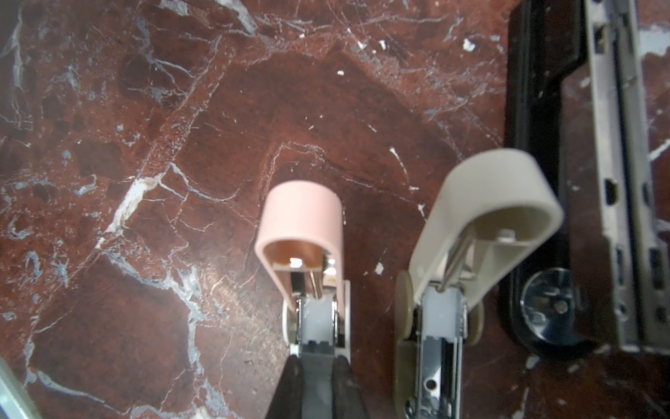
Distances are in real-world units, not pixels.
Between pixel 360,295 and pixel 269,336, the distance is 5 cm.
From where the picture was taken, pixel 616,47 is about 11 cm away.
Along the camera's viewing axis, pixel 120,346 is 13 cm out.
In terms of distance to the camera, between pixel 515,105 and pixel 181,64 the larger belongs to pixel 181,64.
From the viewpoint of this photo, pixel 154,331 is 13 cm away.
